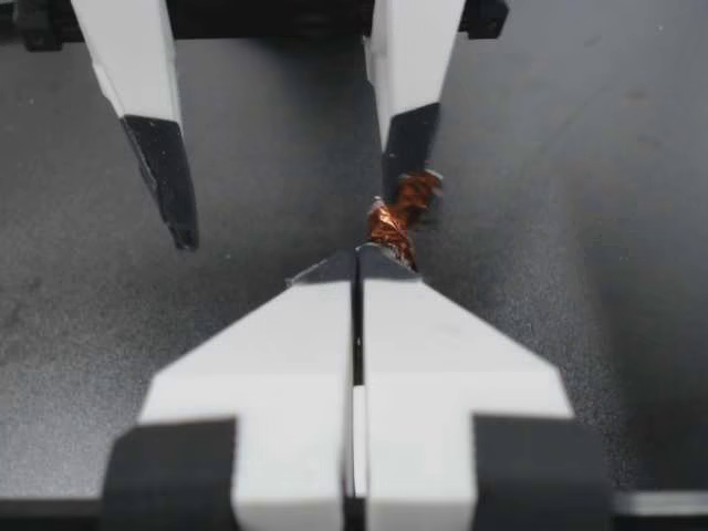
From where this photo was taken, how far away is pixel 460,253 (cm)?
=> 38.8 cm
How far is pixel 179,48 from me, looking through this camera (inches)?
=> 20.3 in
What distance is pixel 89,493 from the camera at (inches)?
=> 13.1 in
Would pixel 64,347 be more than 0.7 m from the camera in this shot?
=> No
